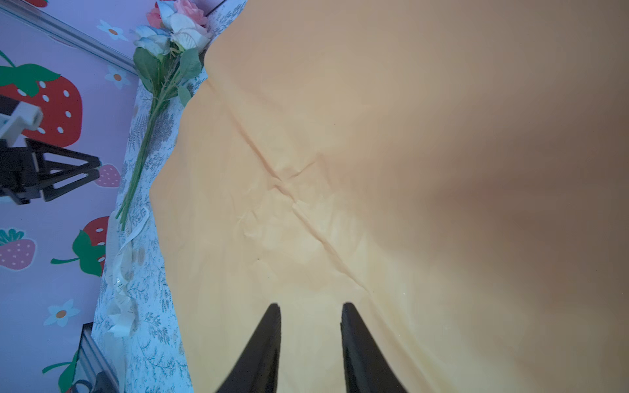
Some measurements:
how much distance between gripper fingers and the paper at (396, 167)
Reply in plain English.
The gap from the gripper tips to the paper at (396, 167) is around 13.6 centimeters.

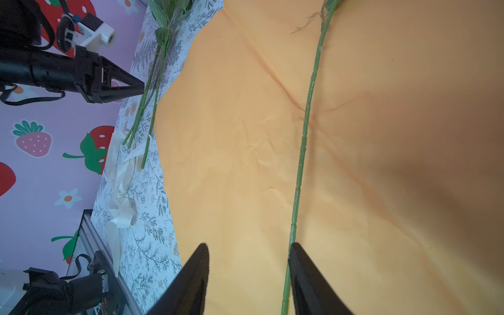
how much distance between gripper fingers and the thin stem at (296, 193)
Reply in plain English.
The gap from the gripper tips to the thin stem at (296, 193) is around 11.1 centimeters.

